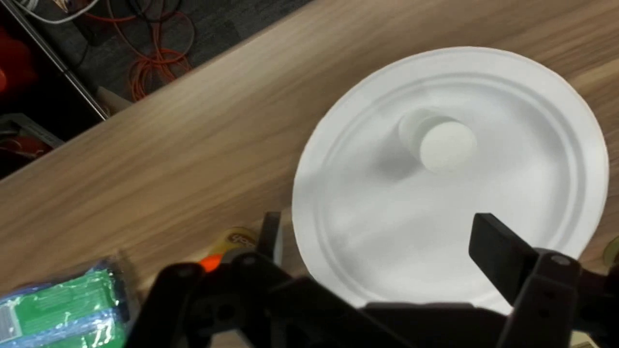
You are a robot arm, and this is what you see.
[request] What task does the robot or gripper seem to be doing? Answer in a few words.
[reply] Picking or placing a tabletop object
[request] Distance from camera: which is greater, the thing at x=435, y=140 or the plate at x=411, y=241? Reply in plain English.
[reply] The plate is the more distant one.
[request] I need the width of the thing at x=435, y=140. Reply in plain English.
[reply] 0.030 m or so.
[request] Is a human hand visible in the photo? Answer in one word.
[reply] No
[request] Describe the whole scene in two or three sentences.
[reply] A dark gripper reaches in from the bottom edge over a wood-grain table, where a white oval plate holds a small white cylindrical object. A green and blue plastic-wrapped package lies at the lower left, near a small yellow and orange item partly hidden by the gripper. Beyond the table's edge, orange and other cables lie on a dark floor.
